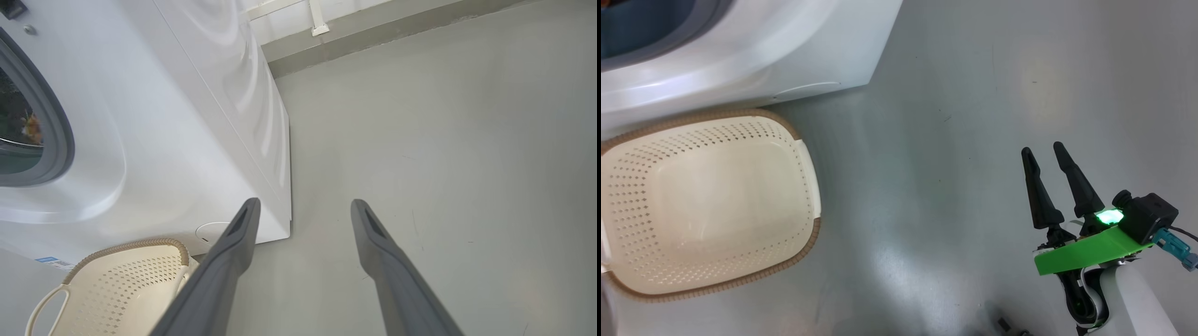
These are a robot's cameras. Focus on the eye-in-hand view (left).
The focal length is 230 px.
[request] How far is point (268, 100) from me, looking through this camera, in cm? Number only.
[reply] 47.7
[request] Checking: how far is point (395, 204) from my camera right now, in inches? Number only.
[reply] 15.6
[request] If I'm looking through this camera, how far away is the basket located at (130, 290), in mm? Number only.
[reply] 452
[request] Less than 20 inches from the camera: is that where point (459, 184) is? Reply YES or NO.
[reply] YES.
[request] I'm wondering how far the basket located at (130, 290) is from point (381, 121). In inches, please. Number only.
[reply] 25.9
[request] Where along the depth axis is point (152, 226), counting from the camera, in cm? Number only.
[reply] 35.8
